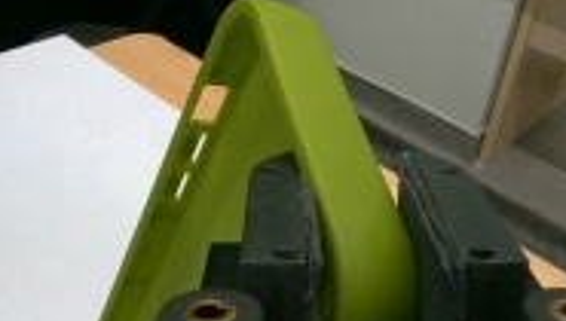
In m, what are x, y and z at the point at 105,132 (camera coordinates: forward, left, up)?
(0.527, 0.139, 0.022)

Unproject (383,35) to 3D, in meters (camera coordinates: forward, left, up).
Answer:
(1.672, -0.256, 0.316)

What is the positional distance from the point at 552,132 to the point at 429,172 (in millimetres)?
1842

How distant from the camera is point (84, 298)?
0.390 m

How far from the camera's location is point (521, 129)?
172.7 centimetres

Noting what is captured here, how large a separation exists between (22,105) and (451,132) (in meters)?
1.273

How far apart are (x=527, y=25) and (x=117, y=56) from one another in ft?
3.396

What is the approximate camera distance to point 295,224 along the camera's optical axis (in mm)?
82

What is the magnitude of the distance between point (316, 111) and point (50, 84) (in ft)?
1.693

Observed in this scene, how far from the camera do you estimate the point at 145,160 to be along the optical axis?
0.502 meters

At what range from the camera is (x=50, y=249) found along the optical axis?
42.0 centimetres

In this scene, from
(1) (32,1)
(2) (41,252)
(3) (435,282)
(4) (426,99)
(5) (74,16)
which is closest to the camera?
(3) (435,282)

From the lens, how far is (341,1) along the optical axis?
5.658ft

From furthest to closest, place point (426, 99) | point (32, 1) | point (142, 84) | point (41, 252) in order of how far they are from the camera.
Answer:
1. point (426, 99)
2. point (32, 1)
3. point (142, 84)
4. point (41, 252)

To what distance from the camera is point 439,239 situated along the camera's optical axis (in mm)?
81

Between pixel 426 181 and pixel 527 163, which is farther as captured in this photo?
pixel 527 163

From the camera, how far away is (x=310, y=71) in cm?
12.3

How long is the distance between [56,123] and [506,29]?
115.0cm

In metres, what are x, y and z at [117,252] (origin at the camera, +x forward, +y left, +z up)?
(0.423, 0.104, -0.058)

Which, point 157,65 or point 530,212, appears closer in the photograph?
point 157,65

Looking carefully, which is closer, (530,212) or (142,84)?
(142,84)

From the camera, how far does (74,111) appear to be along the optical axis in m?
0.547

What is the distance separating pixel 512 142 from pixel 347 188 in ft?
5.710
